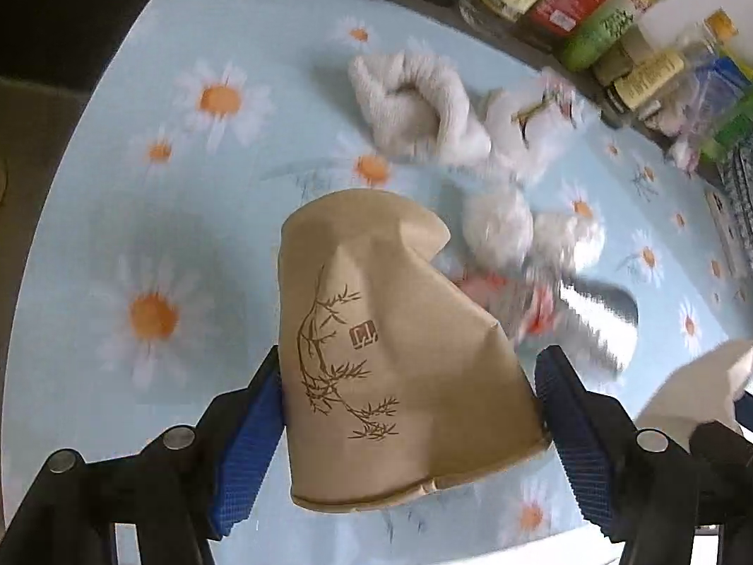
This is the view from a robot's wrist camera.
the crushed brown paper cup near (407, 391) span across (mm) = 53
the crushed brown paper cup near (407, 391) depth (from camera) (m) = 0.101
